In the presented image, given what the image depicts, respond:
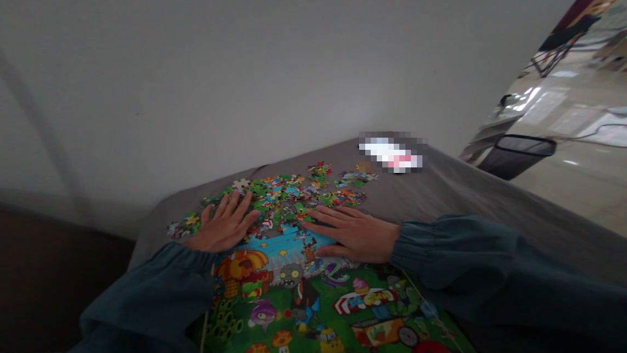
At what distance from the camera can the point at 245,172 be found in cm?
45.7

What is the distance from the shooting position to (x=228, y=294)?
24.0cm

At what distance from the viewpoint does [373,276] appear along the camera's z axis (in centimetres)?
24.1

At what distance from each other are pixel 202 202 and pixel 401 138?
55.4cm

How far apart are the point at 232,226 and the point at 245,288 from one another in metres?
0.120

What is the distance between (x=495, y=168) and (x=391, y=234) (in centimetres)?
136.8

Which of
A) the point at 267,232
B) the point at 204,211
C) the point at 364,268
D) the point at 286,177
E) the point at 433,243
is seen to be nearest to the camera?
the point at 433,243

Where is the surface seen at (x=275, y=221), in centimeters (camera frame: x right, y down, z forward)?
(-7.4, 11.6, 33.1)

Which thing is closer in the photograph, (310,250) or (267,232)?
(310,250)

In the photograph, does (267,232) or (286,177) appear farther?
(286,177)

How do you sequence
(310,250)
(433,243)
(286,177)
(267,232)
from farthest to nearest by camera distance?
(286,177), (267,232), (310,250), (433,243)

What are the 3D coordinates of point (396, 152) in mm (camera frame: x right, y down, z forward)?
(195, -74, 430)

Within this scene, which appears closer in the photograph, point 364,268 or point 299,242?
point 364,268

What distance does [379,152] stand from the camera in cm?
45.1

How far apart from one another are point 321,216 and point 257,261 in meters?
0.139

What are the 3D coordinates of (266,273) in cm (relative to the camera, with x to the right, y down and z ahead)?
(-7.2, 19.5, 25.7)

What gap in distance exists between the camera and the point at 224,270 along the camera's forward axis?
267mm

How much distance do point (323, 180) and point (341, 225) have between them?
0.157 m

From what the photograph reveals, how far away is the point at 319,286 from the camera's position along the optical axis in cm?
23.8

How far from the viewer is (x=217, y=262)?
0.916 feet

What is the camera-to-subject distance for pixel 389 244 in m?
0.213

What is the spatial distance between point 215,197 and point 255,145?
212 millimetres

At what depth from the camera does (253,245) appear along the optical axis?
298mm
